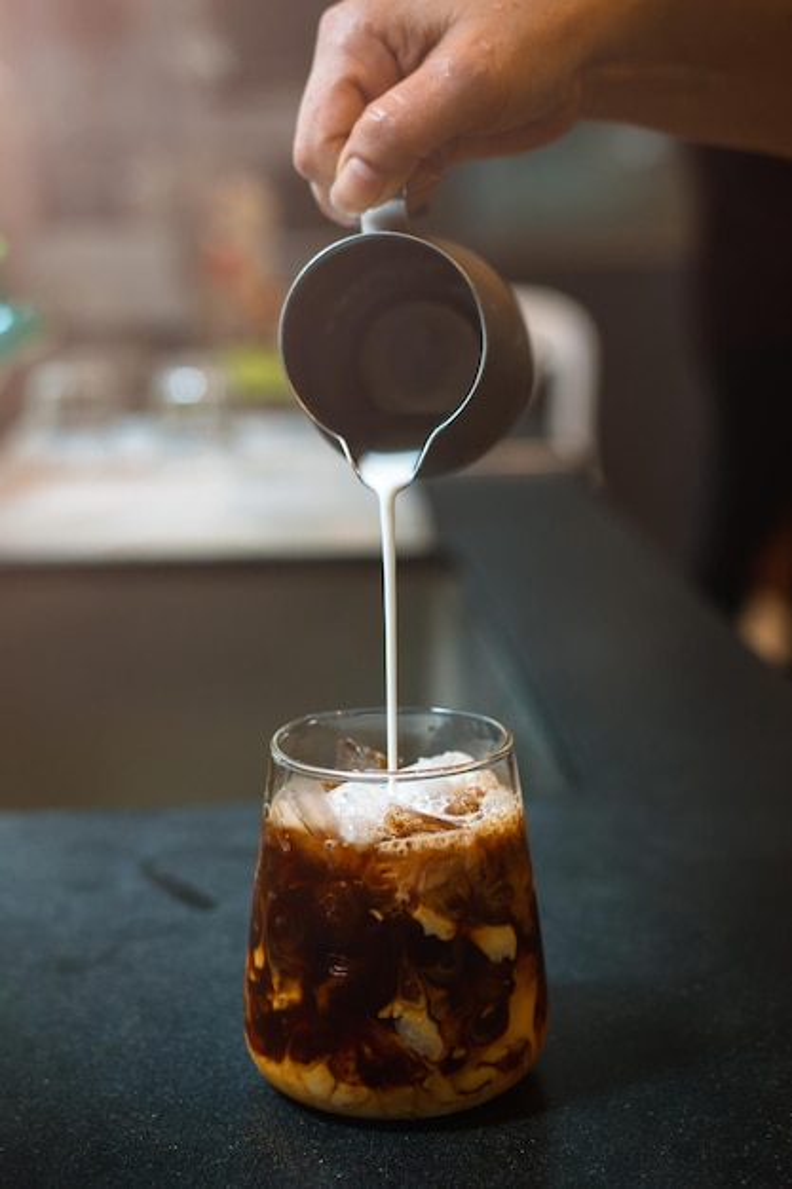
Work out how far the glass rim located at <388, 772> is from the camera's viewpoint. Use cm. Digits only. 67.4
